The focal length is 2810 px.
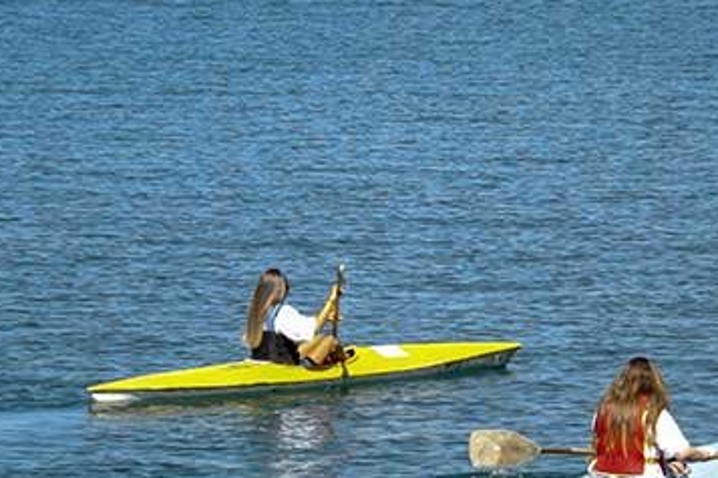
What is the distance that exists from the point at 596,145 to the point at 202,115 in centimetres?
1165

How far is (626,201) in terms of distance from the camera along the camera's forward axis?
59017 millimetres

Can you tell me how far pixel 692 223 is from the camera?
56376 mm

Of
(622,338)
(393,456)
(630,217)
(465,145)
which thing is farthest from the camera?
(465,145)

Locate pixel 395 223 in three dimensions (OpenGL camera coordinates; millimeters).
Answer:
(718, 299, -55782)

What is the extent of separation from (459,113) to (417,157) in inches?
384

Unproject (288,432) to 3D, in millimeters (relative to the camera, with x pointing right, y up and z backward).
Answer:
(-951, -2622, -37989)

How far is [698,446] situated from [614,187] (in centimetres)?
2421

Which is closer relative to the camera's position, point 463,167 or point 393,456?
point 393,456

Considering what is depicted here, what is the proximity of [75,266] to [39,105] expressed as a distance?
81.2ft

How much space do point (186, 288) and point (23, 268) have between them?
10.9 ft

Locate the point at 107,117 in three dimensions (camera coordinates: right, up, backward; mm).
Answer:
(-6536, 3163, -73229)

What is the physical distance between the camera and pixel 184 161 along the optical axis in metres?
65.1

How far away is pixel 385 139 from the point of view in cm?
6896

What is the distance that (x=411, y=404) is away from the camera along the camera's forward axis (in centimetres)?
3963

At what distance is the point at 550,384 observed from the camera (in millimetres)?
41455

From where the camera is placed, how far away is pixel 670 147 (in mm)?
67574

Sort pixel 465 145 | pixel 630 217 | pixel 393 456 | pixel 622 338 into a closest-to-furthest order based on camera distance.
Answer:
pixel 393 456, pixel 622 338, pixel 630 217, pixel 465 145

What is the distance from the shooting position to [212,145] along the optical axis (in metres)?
68.1

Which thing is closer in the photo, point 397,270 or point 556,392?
point 556,392

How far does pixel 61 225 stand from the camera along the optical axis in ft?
182

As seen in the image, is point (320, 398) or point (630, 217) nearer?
point (320, 398)

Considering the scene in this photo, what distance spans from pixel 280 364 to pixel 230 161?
25.7m
